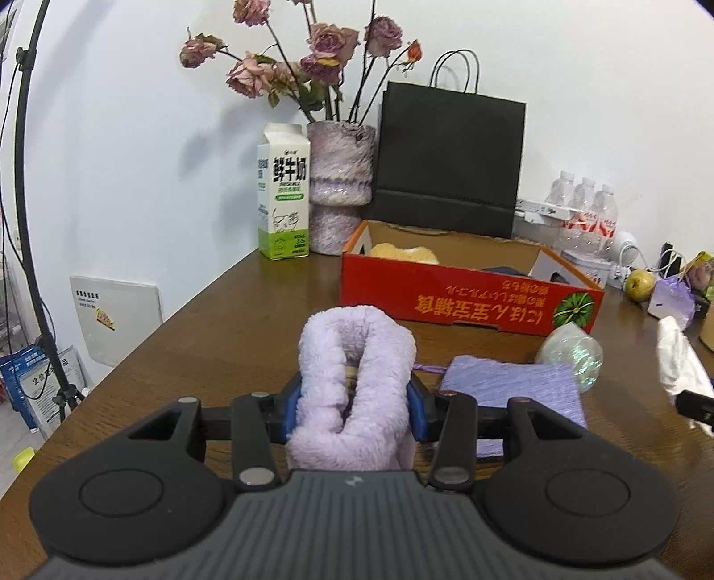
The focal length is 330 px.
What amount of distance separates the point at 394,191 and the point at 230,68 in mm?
474

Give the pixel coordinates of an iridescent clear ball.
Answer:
(571, 355)

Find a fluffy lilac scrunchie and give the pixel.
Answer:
(355,379)

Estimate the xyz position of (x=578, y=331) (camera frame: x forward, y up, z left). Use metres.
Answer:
(0.248, -0.031, -0.198)

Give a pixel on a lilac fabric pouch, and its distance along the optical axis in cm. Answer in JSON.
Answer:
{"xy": [509, 386], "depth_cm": 20.1}

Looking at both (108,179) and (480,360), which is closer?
(480,360)

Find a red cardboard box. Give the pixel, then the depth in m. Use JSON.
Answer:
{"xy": [469, 304], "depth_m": 0.356}

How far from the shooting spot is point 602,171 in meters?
0.57

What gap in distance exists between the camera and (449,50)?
0.53 metres

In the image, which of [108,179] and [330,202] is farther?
[108,179]

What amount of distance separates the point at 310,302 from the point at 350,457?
12.66 inches

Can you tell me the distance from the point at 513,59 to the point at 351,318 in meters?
0.71

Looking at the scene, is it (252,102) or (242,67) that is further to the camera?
(252,102)

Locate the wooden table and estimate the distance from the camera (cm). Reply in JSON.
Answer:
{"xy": [214, 339], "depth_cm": 31.0}

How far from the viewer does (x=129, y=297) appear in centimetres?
80.5

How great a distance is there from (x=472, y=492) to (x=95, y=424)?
25.7cm

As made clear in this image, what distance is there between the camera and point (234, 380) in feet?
0.84

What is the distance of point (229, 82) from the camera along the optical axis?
39.8 cm

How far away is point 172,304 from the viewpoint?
0.81m

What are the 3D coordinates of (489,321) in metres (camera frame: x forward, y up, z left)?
(0.362, -0.028, -0.155)

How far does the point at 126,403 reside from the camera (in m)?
0.21

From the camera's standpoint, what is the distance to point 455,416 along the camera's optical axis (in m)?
0.09
